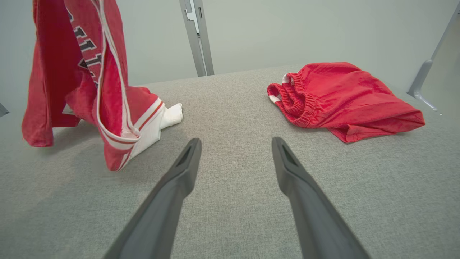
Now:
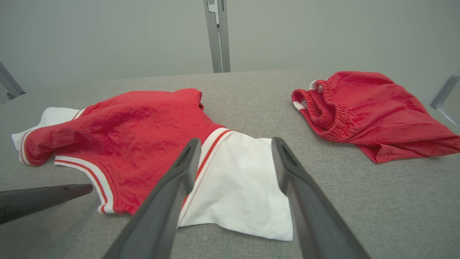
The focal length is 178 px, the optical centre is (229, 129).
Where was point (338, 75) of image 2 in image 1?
[308, 67]
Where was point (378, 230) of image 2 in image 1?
[350, 203]
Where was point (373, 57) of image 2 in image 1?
[349, 51]
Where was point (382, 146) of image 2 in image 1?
[350, 126]
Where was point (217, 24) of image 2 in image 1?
[198, 33]
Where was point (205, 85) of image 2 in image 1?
[186, 88]
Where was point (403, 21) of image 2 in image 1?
[372, 14]
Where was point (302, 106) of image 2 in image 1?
[277, 99]
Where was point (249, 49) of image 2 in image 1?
[231, 52]
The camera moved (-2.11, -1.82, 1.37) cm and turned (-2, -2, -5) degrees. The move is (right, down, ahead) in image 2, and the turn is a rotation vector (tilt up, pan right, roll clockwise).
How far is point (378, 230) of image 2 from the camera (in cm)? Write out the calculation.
In image 1: (350, 203)
Lens distortion: too large to triangulate
Depth by eye ≈ 17.4 cm
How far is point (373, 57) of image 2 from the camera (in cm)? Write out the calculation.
In image 1: (349, 51)
Lens distortion: too large to triangulate
Depth by eye ≈ 71.8 cm
